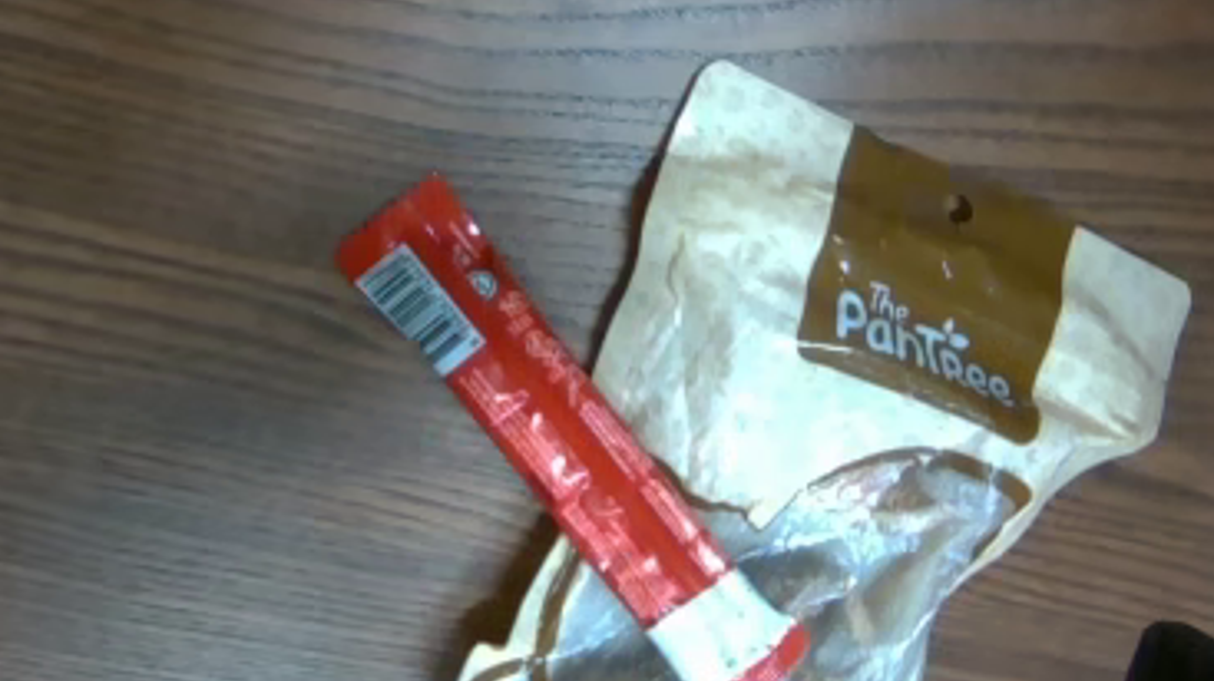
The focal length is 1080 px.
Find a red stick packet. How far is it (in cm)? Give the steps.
Position in the image: (418, 262)
Edges: (534, 485), (616, 418)
Apparent span = √((616 − 534)² + (485 − 418)²) = 106 px
Physical span ≈ 2.7 cm
Distance = focal length × physical span / apparent span = 1080 × 2.7 / 106 = 27.5 cm
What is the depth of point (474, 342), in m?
0.271
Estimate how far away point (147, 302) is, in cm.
27.1
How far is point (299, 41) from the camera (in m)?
0.260
